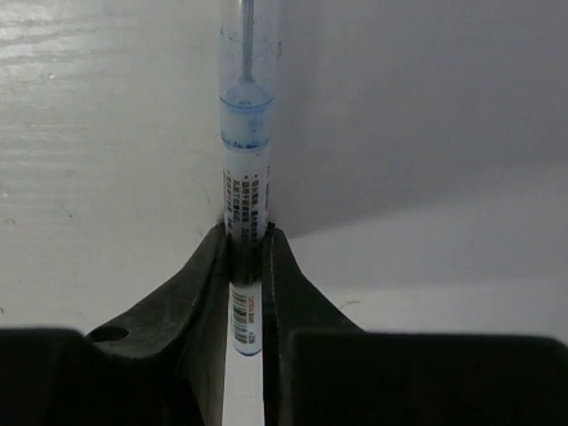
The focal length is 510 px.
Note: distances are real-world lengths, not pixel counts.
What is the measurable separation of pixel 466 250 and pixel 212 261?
0.09 metres

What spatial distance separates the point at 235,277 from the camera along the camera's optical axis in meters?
0.15

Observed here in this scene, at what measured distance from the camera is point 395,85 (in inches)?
4.80

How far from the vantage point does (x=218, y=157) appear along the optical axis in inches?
5.12

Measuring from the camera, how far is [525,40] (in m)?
0.12

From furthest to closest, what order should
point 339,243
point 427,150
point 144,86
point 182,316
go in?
point 339,243, point 427,150, point 144,86, point 182,316

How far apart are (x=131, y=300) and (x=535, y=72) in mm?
136

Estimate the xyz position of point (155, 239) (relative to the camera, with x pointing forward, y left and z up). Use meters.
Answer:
(0.148, 0.038, -0.008)

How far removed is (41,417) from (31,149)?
0.10 metres

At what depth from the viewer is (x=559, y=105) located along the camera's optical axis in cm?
13.2

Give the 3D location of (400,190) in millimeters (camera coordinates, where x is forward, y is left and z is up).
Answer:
(146, -33, 7)

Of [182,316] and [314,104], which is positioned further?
[314,104]

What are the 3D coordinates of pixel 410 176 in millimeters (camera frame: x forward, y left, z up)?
(143, -36, 10)

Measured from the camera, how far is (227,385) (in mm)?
210

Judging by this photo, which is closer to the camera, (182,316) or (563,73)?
(182,316)

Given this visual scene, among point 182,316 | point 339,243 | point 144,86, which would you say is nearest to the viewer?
point 182,316

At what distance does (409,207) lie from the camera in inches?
5.95

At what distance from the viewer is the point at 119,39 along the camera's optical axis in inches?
4.18

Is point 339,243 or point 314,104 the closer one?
point 314,104

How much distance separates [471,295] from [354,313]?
42 millimetres

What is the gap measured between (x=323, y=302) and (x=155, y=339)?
3.2cm

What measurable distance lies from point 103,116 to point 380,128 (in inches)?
2.74

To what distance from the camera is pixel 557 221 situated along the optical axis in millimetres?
163
